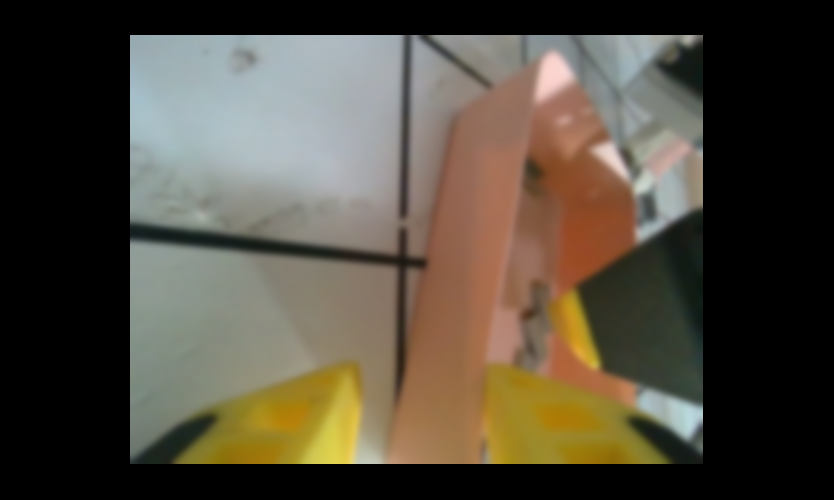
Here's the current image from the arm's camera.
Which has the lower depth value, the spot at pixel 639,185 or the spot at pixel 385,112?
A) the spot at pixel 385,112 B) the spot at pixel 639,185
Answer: A
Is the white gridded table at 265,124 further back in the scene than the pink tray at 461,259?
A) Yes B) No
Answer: B
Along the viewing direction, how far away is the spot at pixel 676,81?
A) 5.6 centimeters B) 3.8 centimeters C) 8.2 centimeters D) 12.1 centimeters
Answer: D
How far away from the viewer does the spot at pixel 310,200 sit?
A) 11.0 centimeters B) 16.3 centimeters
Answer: A
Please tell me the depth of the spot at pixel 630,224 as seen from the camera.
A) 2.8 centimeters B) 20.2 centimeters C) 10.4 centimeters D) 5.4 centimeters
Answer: B
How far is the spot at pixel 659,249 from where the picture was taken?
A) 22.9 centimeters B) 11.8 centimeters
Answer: B
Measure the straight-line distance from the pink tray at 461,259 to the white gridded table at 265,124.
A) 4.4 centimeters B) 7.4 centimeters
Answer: B
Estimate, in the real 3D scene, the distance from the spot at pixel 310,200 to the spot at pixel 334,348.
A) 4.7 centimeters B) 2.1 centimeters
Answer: A
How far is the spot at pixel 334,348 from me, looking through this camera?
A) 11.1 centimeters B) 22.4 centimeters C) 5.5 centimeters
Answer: A
